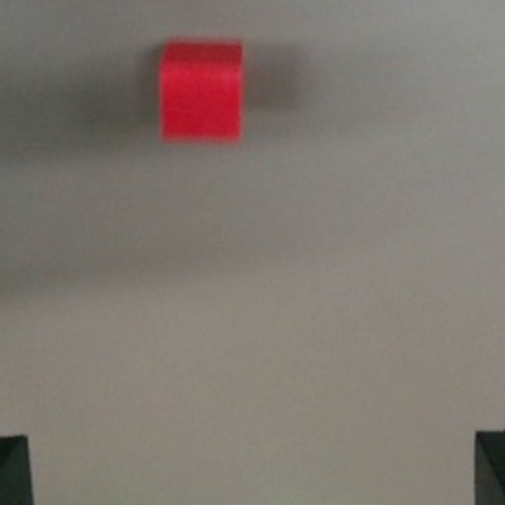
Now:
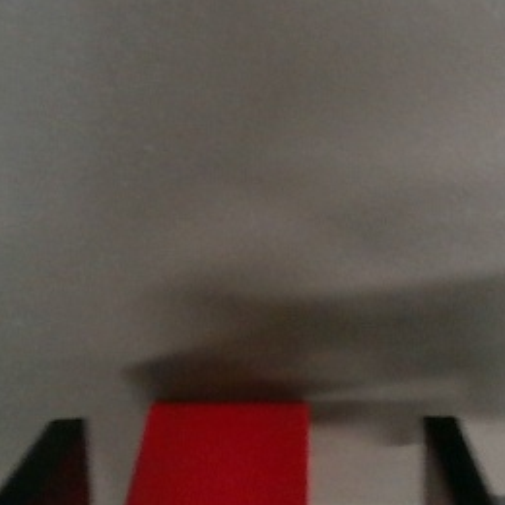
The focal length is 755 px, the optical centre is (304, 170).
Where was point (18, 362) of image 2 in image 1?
[123, 1]
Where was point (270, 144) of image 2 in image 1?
out of view
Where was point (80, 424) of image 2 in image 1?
on the gripper
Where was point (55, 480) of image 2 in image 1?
on the gripper
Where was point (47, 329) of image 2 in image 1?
out of view
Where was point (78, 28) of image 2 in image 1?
out of view
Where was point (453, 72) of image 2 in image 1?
out of view
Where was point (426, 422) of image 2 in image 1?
on the gripper
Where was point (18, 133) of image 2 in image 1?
out of view
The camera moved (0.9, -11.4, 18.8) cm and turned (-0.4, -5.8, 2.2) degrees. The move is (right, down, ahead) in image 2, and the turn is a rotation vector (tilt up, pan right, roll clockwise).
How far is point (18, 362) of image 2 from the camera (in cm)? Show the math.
Same point in image 1: (123, 1)
Lens distortion: small
Corrected for the turn = (123, 1) rotated by (0.4, 5.8, -2.2) degrees = (196, 4)
Parallax in y = 4 - 362 = -358 px
Pixels from centre = 4 - 170 = -166 px
Depth = (focal length × move down - pixels from centre × move ahead) / parallax = (755 × (-11.4) - (-166) × 18.8) / (-358) = (-8607 - (-3120.8)) / (-358) = -5486.2 / (-358) = 15.3 cm
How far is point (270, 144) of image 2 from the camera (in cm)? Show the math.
Same point in image 1: out of view, so can't triangulate
Depth ≈ 12.8 cm
